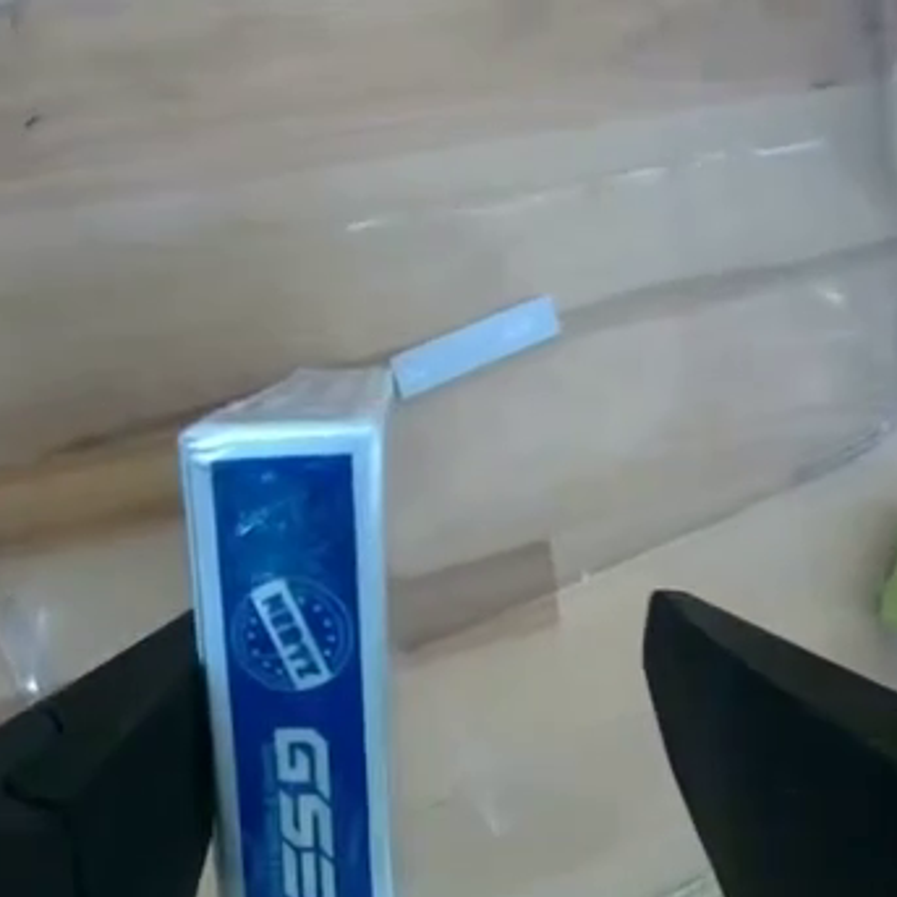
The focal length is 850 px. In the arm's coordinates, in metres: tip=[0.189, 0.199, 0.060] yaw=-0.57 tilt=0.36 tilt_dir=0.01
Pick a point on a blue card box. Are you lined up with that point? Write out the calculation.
Blue card box: pixel (294, 652)
Going straight down, the gripper lands at: (318, 520)
Gap right in the picture ≈ -0.025 m
Gap up in the picture ≈ 0.008 m (measured parallel to the ground, though from here the point appears below the landing spot)
Picture right, in the arm's axes = (cos(yaw), sin(yaw)) = (cos(-0.57), sin(-0.57)) = (0.842, -0.540)
Picture up, in the arm's axes = (-sin(yaw), cos(yaw)) = (0.540, 0.842)
Move = gap right · picture right + gap up · picture up = -0.025 · (0.842, -0.540) + 0.008 · (0.540, 0.842) = (-0.017, 0.020) m
New position = tip + move = (0.189, 0.199) + (-0.017, 0.020) = (0.172, 0.219) m
Distance to move = √((-0.017)² + 0.020²) = 0.026 m
Lined up (within 0.02 m)? 0.026 ≥ 0.02, so no
